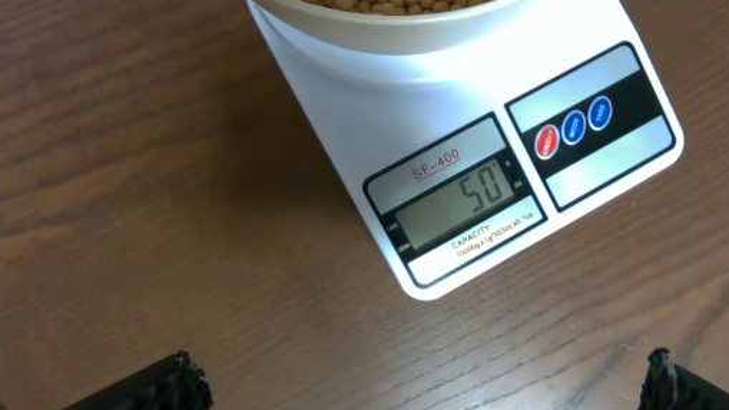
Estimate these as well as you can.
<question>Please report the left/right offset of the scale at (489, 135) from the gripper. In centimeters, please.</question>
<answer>2.9 to the right</answer>
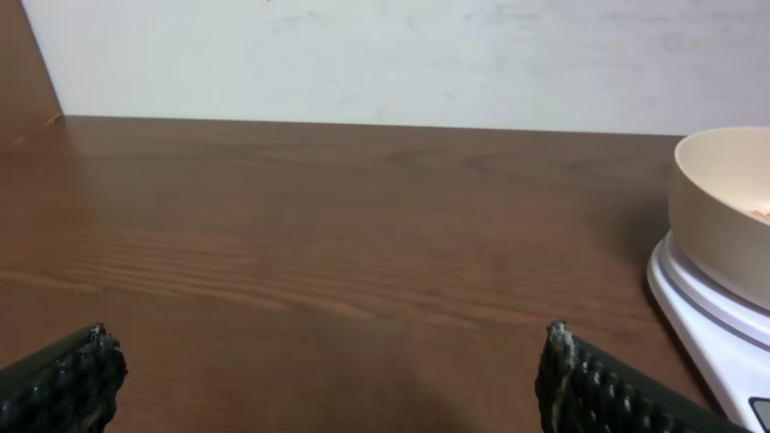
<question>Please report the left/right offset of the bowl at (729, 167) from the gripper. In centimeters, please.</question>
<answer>30.1 to the right</answer>
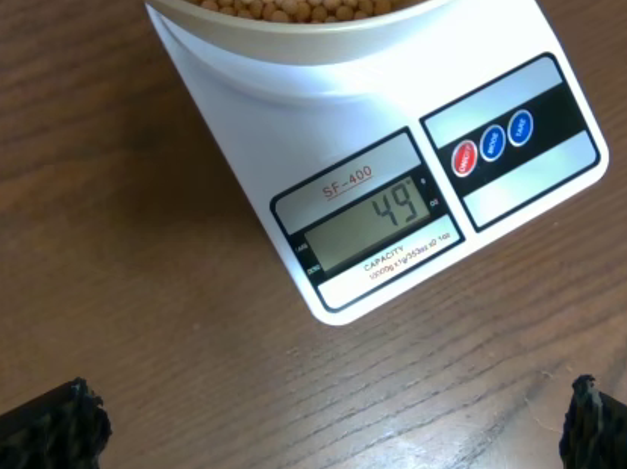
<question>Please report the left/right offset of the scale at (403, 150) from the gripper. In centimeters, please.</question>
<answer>2.9 to the right</answer>
